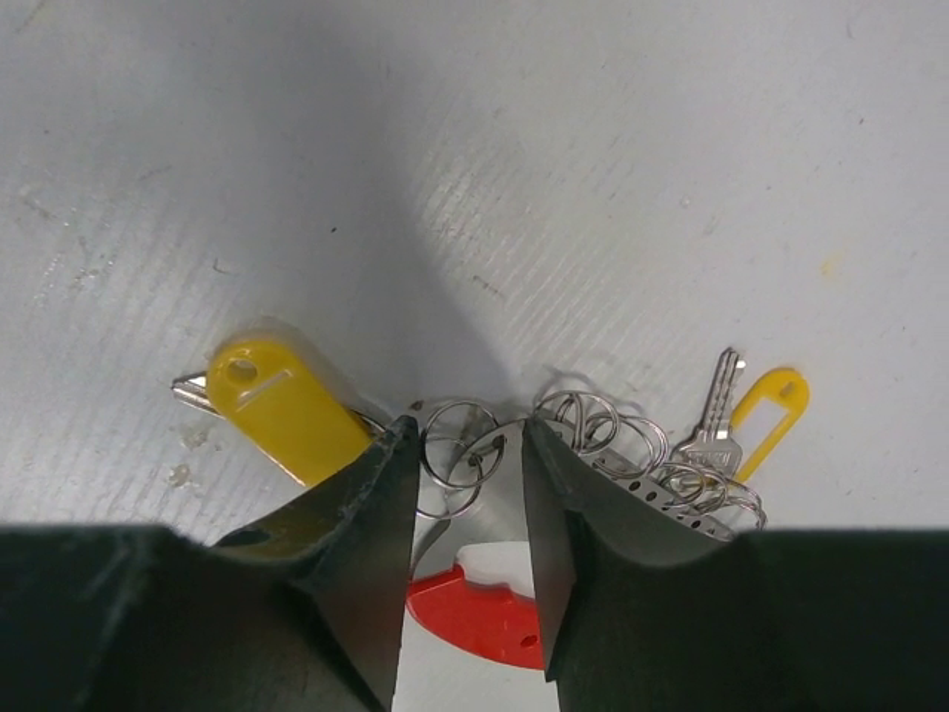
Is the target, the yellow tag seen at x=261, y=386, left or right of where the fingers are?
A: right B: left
B

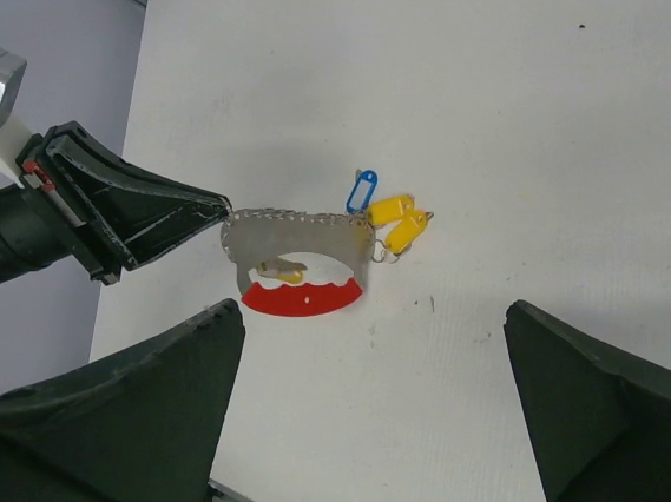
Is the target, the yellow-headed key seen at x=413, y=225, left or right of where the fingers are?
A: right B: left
A

